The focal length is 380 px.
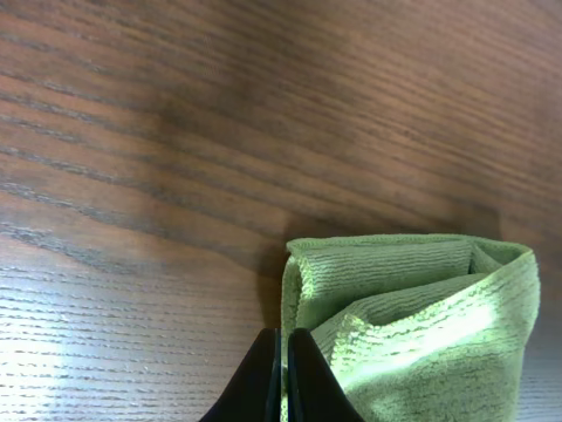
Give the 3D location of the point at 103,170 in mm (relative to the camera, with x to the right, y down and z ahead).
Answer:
(-73, -17, 156)

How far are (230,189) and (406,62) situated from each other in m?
0.121

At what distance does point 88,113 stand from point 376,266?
14.1 cm

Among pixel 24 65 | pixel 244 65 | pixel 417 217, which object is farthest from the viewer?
pixel 417 217

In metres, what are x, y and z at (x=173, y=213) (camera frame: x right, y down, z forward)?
(-0.047, 0.001, 0.168)

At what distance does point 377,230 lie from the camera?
20.9 cm

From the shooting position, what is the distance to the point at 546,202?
0.854ft

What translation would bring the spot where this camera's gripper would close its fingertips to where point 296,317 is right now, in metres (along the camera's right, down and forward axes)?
(0.008, 0.012, 0.071)

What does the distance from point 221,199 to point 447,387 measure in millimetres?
144

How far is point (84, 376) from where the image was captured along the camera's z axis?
0.524 feet

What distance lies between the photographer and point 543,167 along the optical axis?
25.7 centimetres

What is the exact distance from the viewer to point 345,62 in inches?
7.64

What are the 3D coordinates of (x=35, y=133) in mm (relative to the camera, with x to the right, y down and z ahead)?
(-95, -30, 146)

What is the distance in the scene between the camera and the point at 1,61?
0.140 meters

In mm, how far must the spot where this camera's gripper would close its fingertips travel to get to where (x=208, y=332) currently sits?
93

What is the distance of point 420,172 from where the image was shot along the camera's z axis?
21.7 centimetres

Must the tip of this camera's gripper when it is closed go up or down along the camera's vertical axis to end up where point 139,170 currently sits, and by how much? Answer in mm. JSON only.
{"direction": "up", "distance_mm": 51}

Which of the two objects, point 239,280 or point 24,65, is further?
point 239,280

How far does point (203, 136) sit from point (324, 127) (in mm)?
62

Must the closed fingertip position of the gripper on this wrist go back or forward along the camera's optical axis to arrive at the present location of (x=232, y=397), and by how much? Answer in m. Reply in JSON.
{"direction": "back", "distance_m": 0.035}

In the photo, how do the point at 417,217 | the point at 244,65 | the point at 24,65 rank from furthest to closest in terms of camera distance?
the point at 417,217 → the point at 244,65 → the point at 24,65

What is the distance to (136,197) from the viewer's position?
0.162m

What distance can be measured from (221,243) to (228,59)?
0.084 metres

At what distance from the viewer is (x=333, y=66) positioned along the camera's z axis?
0.628 feet

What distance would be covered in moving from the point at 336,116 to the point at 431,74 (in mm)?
67

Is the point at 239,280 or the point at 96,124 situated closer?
the point at 96,124
